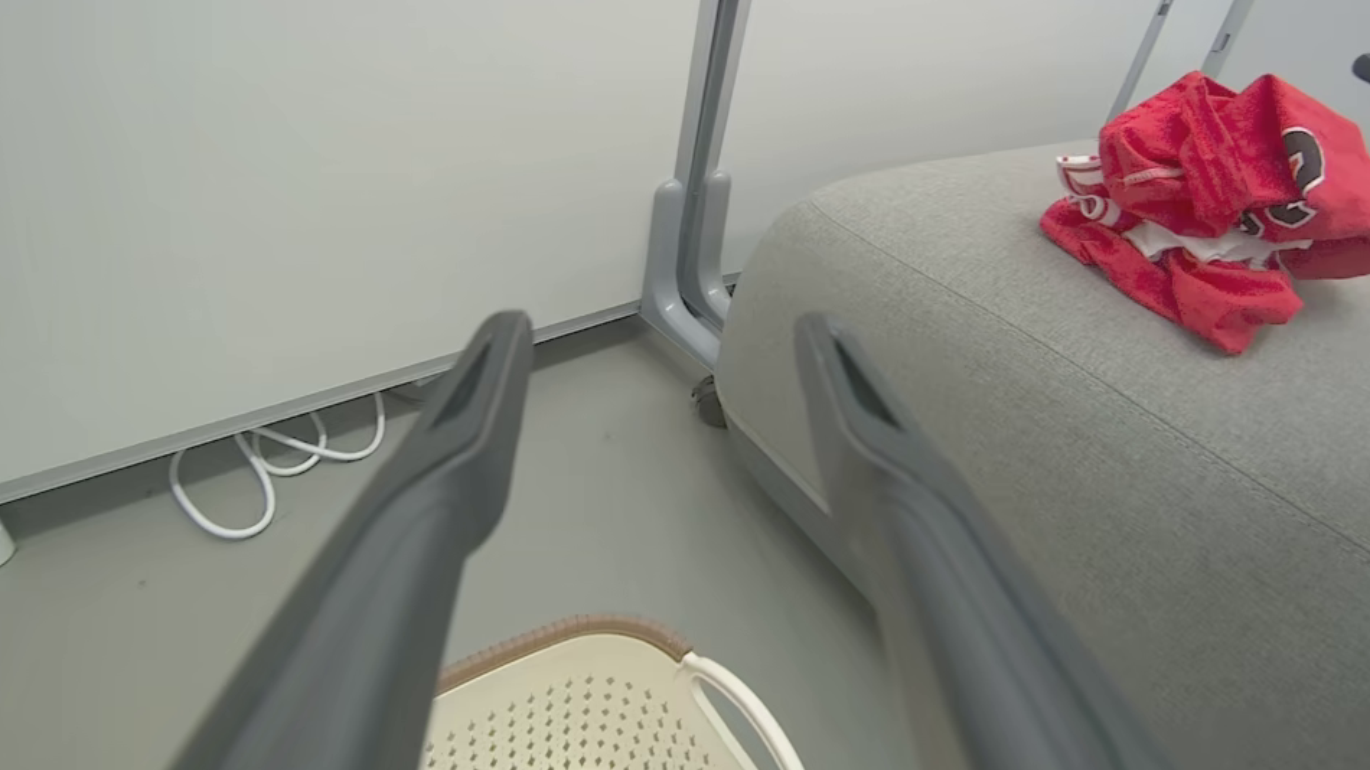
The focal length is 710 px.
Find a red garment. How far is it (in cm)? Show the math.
Pixel: (1223, 163)
Opposite edges: (1131, 295), (1344, 118)
Size in pixels = sqrt((1344 - 1131)**2 + (295 - 118)**2) = 277 px
True size ~ 16.4 cm
Depth = focal length * true size / size in pixels = 710 * 16.4 / 277 = 42.0 cm
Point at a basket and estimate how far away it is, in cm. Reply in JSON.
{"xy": [576, 737], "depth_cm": 46.0}
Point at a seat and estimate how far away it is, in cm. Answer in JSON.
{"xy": [1300, 516], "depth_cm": 33.4}
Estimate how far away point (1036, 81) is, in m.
1.23
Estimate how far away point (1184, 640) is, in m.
0.36
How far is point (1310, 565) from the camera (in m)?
0.33
